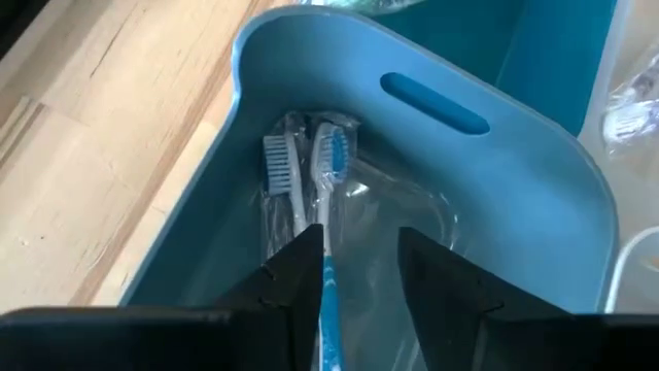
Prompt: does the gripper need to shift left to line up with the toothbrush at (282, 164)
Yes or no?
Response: yes

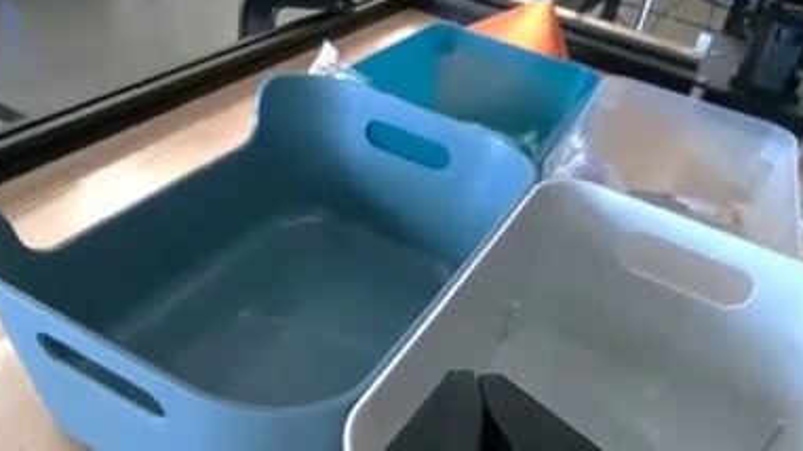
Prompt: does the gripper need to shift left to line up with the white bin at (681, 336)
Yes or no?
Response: no

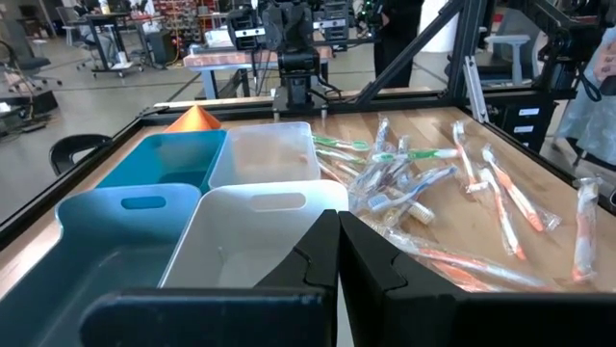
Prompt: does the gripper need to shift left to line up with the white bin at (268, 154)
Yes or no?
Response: yes

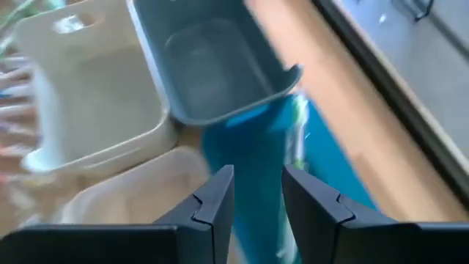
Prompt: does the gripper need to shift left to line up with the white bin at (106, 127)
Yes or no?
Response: yes

